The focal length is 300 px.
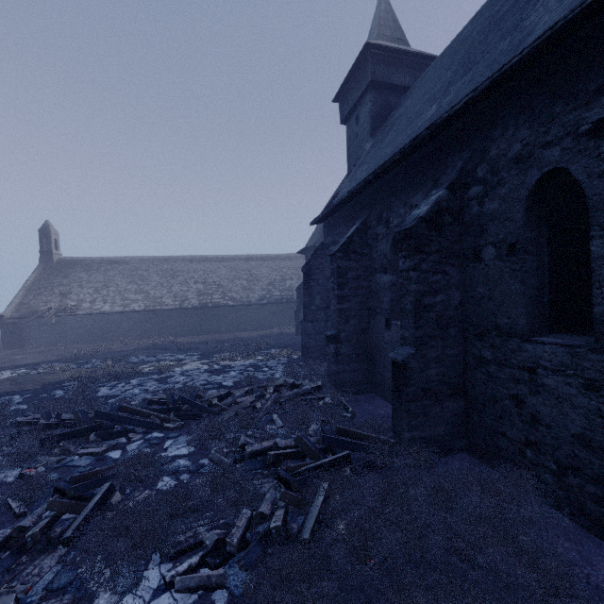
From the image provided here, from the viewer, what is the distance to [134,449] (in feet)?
24.3

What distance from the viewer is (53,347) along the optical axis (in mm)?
25922

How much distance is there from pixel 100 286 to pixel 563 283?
36.8 m

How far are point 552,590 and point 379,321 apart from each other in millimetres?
7175

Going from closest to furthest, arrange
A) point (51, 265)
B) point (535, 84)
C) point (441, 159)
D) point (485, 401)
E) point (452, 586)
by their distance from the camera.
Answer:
point (452, 586) → point (535, 84) → point (485, 401) → point (441, 159) → point (51, 265)

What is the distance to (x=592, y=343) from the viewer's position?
455cm

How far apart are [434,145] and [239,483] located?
8356mm

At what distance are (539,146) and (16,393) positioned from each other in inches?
764

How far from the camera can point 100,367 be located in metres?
17.5

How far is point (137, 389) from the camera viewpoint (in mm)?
12523

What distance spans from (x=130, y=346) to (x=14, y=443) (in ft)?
61.8

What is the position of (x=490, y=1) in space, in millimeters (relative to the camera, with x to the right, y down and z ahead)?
(6059, -9673, 9719)

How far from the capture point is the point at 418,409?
6363 mm

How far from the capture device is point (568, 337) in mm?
4859

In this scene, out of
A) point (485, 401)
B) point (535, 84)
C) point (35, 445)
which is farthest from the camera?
point (35, 445)

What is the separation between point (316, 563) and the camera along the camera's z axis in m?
3.81

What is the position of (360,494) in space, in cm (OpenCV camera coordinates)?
(97, 323, 505)

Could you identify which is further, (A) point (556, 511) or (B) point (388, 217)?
(B) point (388, 217)

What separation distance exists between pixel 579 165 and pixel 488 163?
166 centimetres

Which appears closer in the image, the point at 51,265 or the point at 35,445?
the point at 35,445

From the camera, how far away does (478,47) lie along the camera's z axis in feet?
25.2

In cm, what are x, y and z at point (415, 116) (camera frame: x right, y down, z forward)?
(357, -582, 948)

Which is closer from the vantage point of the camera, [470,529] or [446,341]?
[470,529]
